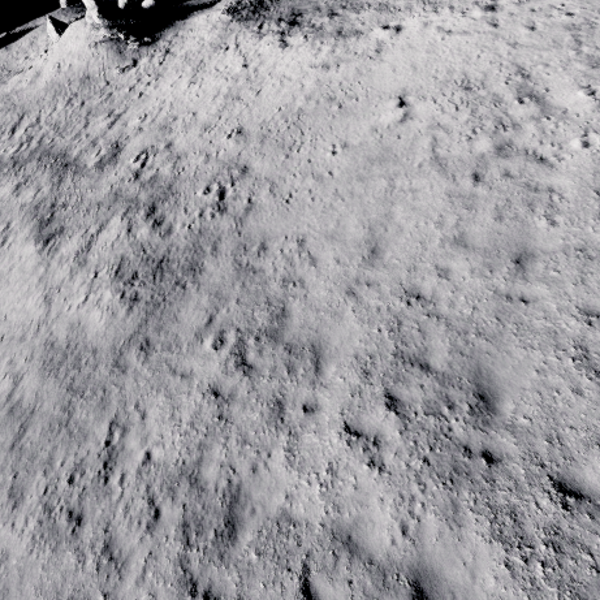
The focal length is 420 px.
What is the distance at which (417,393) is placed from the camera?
879cm

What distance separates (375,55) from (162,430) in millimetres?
20382

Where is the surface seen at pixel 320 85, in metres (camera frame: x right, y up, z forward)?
(1.17, 10.54, 21.94)

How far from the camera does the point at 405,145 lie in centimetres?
1576

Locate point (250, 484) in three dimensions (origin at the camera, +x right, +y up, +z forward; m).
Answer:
(-1.05, -4.01, 8.77)

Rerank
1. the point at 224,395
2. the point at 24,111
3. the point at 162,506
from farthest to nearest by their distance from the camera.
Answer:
the point at 24,111, the point at 224,395, the point at 162,506

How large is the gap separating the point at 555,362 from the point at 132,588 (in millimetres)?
9698

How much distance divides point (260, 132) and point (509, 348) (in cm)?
1627

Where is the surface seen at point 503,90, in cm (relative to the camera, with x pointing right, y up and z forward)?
(759, 771, 1563)

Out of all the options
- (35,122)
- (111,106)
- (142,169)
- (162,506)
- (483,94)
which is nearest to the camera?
(162,506)

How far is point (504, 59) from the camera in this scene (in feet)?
55.6

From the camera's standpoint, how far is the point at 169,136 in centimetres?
2478

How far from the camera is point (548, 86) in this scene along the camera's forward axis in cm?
1469

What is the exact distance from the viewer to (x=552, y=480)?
6567 mm

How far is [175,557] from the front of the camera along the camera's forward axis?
820cm

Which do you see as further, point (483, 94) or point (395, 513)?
point (483, 94)

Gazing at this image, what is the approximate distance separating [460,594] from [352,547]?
6.43 ft

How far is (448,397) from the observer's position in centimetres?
845

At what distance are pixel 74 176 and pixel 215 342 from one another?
18812 mm

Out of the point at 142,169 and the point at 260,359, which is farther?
the point at 142,169

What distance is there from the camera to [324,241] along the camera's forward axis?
13.8m

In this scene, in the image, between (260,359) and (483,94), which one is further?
(483,94)

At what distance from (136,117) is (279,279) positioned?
2167cm
